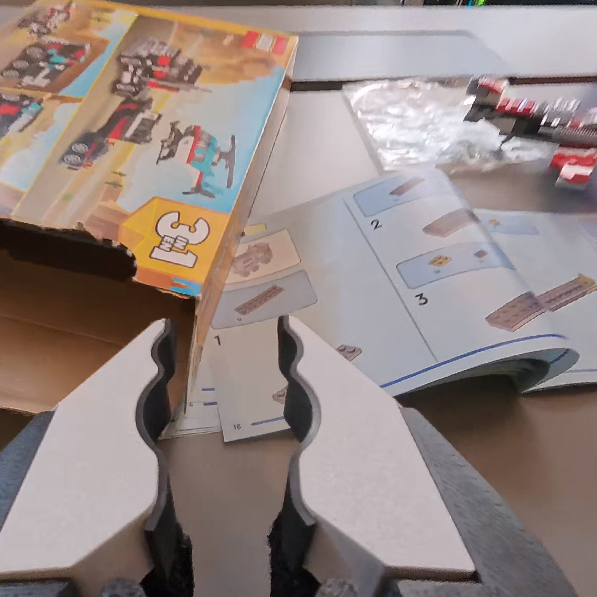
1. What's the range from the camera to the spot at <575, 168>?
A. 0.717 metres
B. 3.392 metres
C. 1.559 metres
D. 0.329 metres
D.
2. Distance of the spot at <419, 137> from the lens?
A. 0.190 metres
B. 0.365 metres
B.
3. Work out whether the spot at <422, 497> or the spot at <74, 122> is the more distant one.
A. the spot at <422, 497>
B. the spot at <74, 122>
B.
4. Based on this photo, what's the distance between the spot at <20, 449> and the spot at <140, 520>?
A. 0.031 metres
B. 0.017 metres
A.
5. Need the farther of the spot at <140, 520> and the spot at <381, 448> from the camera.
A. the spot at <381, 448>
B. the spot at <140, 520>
A.
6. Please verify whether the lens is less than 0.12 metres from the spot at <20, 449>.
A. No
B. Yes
B.
